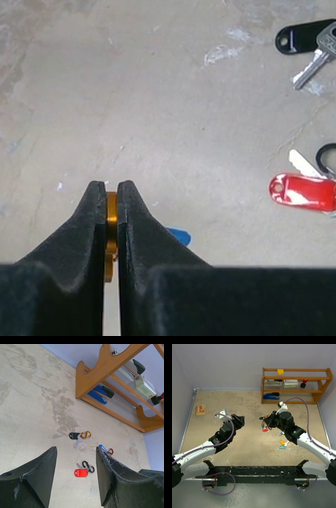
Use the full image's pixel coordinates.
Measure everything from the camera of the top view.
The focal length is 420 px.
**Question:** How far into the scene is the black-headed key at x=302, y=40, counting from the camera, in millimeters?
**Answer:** 321 mm

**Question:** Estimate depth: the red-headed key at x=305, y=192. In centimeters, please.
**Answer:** 30.7 cm

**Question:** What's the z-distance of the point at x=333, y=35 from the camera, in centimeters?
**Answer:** 31.1 cm

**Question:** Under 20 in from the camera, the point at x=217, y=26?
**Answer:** Yes

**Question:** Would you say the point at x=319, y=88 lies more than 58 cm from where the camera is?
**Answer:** No

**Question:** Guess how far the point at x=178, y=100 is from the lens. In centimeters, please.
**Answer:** 36.6 cm

